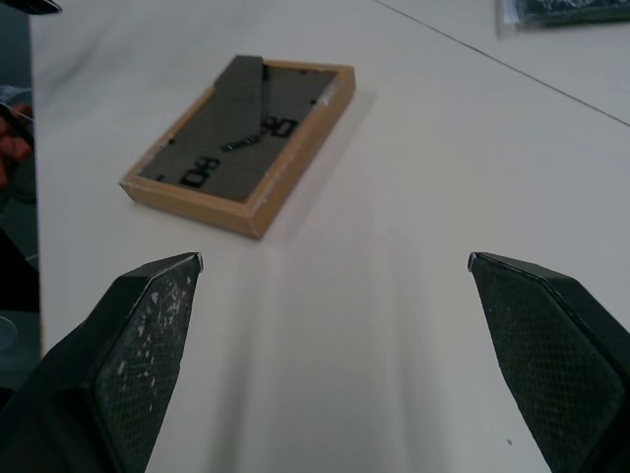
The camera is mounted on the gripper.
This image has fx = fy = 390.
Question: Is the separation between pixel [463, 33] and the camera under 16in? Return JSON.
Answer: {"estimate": true}

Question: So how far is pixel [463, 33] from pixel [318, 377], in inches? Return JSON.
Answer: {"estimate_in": 11.2}

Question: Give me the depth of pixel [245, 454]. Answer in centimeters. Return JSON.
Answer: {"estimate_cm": 16.5}

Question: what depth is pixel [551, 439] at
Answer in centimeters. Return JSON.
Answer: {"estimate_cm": 7.0}

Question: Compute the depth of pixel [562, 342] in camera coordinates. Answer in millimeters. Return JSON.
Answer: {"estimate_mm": 67}

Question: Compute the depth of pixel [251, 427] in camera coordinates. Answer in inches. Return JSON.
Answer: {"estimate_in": 6.7}

